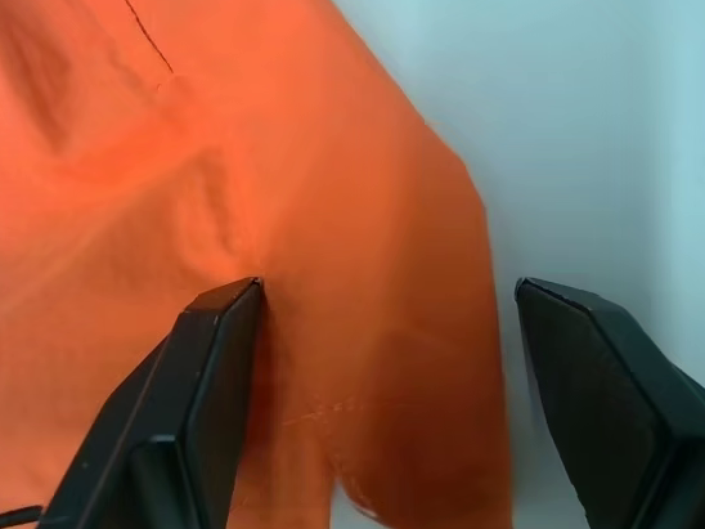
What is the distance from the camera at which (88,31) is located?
108 mm

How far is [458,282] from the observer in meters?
0.09

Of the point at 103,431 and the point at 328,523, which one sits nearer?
the point at 103,431

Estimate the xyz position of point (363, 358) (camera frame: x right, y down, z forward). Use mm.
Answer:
(2, 17, 89)

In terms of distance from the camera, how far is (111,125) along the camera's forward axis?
10.4 centimetres

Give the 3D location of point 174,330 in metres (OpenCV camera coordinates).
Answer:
(-0.027, 0.010, 0.076)

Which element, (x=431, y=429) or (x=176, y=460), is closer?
(x=176, y=460)

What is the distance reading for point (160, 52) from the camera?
0.11m

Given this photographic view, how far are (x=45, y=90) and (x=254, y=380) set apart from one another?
3.04 inches

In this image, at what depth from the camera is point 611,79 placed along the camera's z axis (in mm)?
100

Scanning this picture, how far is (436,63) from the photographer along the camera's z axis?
103mm

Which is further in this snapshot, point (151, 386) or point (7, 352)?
point (7, 352)

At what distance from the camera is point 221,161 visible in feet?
0.33

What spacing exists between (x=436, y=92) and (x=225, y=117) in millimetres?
43

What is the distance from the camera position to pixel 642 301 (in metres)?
0.10

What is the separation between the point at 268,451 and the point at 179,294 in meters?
0.04

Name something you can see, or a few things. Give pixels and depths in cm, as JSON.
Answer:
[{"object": "shorts", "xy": [187, 153], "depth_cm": 10.2}]

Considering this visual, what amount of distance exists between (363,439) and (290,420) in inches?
0.53
